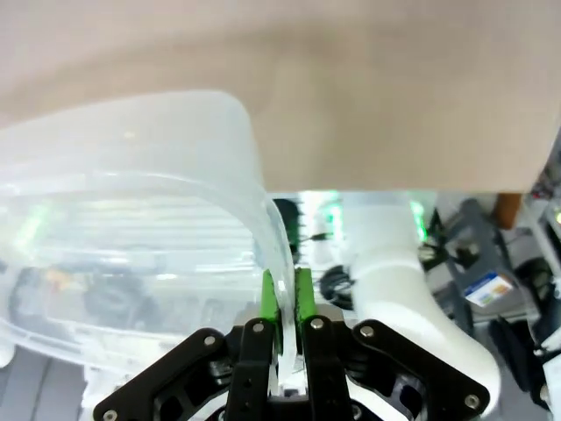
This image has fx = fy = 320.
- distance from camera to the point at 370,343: 10 centimeters
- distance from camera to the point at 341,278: 70 centimeters
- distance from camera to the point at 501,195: 144 centimeters
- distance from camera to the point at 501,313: 201 centimeters
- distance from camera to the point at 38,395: 218 centimeters
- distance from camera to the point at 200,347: 10 centimeters
